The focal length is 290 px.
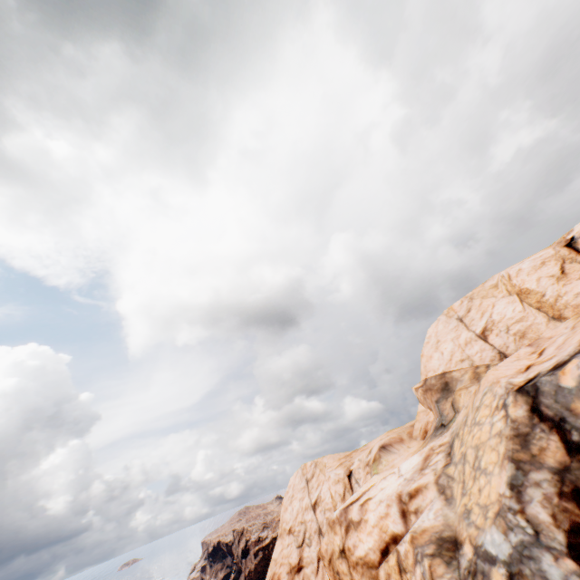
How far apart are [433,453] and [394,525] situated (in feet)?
14.9

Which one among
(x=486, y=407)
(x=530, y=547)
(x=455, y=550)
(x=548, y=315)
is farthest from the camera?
(x=548, y=315)

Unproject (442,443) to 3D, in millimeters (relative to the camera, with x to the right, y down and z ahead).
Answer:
(9404, 9460, 17859)

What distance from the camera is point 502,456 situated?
472 inches

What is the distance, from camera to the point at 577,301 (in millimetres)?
24125

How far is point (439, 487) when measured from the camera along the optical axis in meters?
15.3

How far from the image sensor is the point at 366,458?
3875 centimetres

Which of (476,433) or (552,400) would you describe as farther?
(476,433)

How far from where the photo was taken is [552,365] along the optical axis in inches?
494

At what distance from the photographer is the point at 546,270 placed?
26.9 meters

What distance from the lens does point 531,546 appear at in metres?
9.63

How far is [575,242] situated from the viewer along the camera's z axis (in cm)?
2528

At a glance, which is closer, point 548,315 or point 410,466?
point 410,466

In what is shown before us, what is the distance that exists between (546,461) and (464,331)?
28.8 m

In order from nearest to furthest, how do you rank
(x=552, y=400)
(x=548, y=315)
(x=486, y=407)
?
(x=552, y=400), (x=486, y=407), (x=548, y=315)

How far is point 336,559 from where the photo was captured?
61.5 feet

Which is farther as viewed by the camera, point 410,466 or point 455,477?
point 410,466

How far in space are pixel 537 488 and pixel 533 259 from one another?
25.2m

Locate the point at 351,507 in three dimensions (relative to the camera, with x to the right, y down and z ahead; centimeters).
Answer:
(394, 1404, 1869)

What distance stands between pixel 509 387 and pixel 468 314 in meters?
27.8

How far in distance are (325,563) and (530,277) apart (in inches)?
1182

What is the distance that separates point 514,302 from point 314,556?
151 feet

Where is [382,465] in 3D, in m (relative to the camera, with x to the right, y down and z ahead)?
(11.11, 20.98, 34.69)
